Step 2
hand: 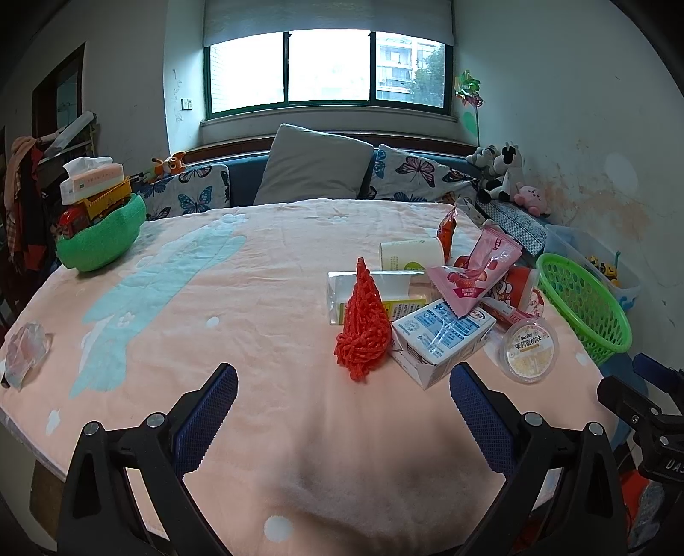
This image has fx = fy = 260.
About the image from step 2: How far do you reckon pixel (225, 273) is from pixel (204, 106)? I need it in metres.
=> Around 2.099m.
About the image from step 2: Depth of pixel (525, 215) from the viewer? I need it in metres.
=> I'd say 1.003m.
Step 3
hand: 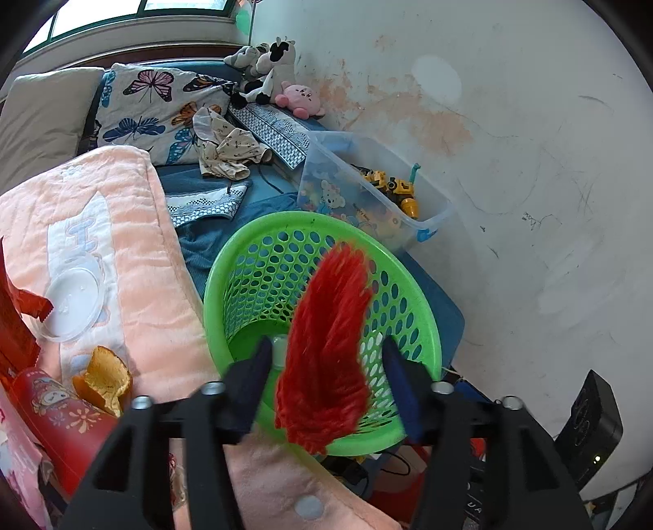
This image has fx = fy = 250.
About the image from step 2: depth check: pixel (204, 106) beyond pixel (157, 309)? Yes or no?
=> Yes.
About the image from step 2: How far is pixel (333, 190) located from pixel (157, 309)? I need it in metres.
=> Looks like 1.026m.
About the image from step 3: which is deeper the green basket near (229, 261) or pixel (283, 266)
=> I'd go with pixel (283, 266).
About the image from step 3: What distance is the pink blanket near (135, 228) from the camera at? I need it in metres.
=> Approximately 0.210m.
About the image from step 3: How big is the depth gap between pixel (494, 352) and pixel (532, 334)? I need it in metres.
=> The gap is 0.127m.
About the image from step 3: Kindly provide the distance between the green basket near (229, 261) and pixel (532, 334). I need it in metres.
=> Roughly 0.951m in a straight line.
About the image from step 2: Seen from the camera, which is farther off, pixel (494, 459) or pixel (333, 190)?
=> Probably pixel (333, 190).
